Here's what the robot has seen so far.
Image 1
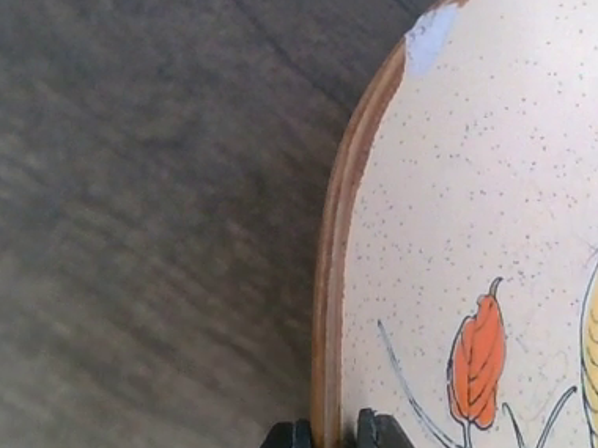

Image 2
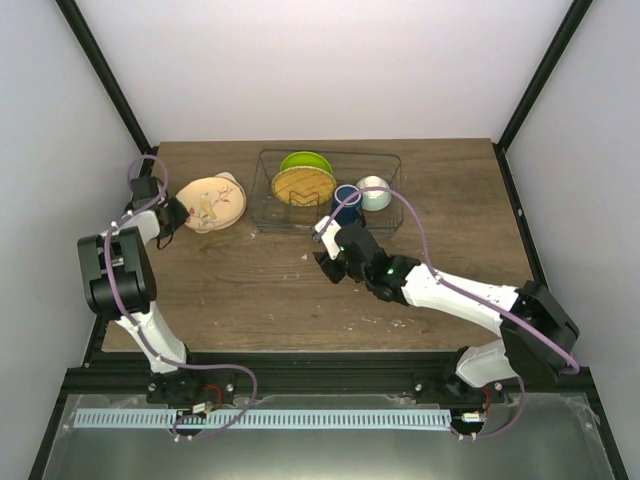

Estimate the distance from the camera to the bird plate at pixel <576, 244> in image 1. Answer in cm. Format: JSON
{"value_cm": 13.8}
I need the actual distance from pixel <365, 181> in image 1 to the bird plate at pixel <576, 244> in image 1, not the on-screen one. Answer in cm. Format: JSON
{"value_cm": 5.7}
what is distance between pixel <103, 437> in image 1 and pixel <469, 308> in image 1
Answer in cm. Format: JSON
{"value_cm": 8.0}
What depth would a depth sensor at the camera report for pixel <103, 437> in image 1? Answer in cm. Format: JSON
{"value_cm": 12.6}
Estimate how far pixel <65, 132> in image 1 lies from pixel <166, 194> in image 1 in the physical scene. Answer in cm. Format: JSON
{"value_cm": 2.4}
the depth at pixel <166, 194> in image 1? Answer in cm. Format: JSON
{"value_cm": 13.6}
